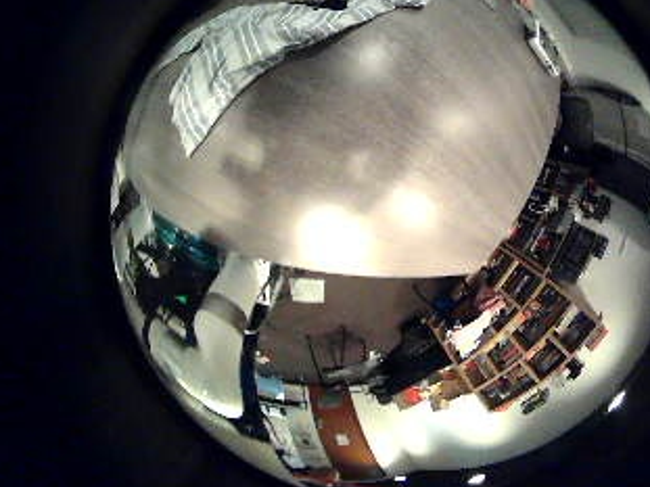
Prompt: how far is the surface at x=289, y=314 from the surface at x=477, y=116 in real life
I need it in centimetres. Tell me briefly.
Response: roughly 182.0 cm

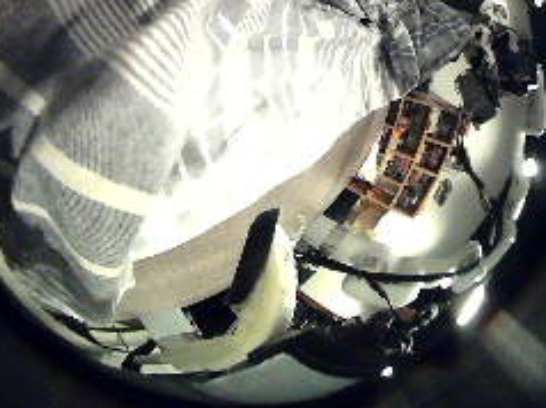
Prompt: how far is the surface at x=395, y=173 from the surface at x=308, y=221 in real life
I need it in centimetres. Tell me briefly.
Response: roughly 246.4 cm

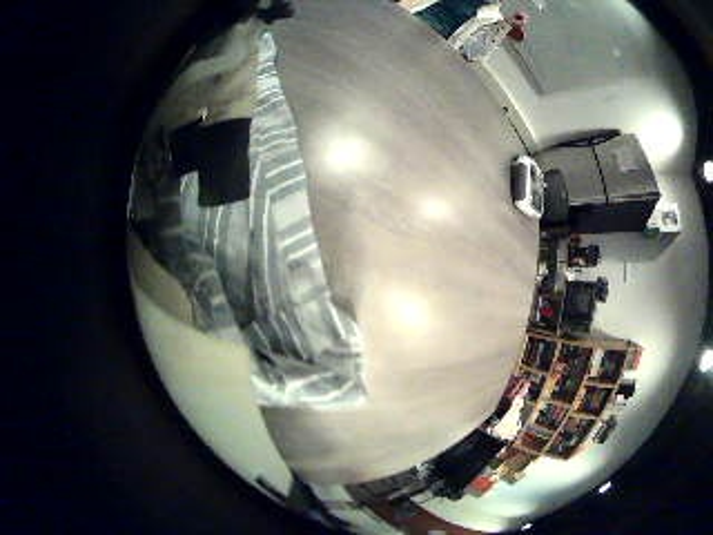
Prompt: how far is the surface at x=495, y=257 from the surface at x=292, y=302 in real life
I need it in centimetres. Tell me briefly.
Response: roughly 34.4 cm

